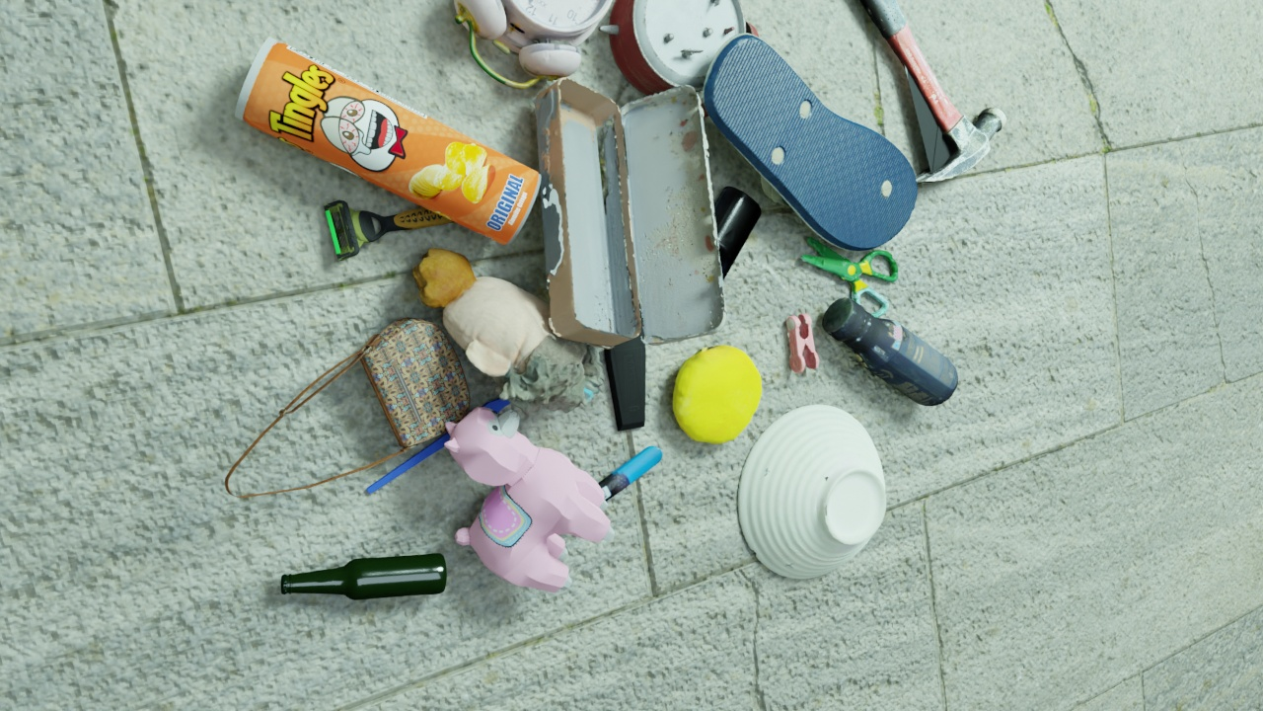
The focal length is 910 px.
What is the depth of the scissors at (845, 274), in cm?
90.8
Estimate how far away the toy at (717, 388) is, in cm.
83.4
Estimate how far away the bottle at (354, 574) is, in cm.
70.8
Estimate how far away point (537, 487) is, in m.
0.691
